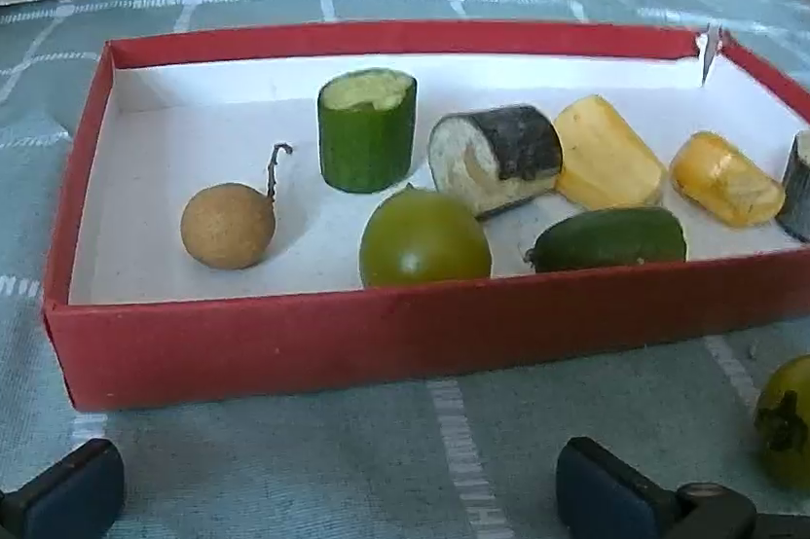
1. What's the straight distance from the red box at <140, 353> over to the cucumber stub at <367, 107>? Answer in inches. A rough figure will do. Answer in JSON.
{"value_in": 5}
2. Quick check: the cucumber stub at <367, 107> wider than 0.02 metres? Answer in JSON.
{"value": true}
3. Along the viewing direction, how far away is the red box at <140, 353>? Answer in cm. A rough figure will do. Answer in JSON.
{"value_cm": 16}
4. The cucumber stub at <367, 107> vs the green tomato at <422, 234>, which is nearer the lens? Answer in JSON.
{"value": "green tomato"}
